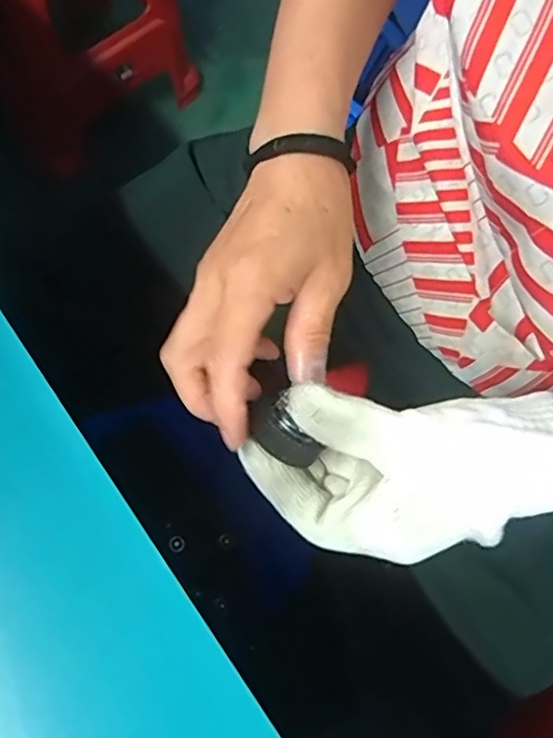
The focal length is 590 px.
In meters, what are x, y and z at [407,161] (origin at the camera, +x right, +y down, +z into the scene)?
(0.066, -0.110, 0.329)

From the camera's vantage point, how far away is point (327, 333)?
11.02 inches

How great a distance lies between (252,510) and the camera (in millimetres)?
839

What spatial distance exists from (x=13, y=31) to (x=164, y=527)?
77.7cm

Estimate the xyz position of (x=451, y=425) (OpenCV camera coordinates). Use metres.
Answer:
(0.068, 0.023, 0.251)

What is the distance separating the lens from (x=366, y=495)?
269 mm

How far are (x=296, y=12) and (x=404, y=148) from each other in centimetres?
8.8

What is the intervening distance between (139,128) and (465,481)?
1.066m

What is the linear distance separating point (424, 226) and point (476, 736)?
1.653ft

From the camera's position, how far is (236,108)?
4.160 ft

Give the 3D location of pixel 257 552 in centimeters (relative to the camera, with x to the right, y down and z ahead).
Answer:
(-3.4, 25.9, 82.7)

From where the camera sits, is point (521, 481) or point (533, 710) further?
point (533, 710)

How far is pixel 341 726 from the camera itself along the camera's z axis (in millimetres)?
637

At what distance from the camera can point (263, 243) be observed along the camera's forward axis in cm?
25.2

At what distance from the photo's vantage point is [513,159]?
0.227 m

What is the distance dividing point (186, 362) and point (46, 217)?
36.71 inches

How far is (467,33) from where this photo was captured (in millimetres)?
225

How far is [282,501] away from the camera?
273 millimetres

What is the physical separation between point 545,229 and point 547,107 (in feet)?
0.135

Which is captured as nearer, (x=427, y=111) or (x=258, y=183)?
(x=258, y=183)

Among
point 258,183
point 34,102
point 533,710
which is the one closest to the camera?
point 258,183

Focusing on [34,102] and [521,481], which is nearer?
[521,481]

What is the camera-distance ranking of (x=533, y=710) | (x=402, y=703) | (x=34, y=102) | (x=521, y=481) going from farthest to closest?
(x=34, y=102)
(x=402, y=703)
(x=533, y=710)
(x=521, y=481)
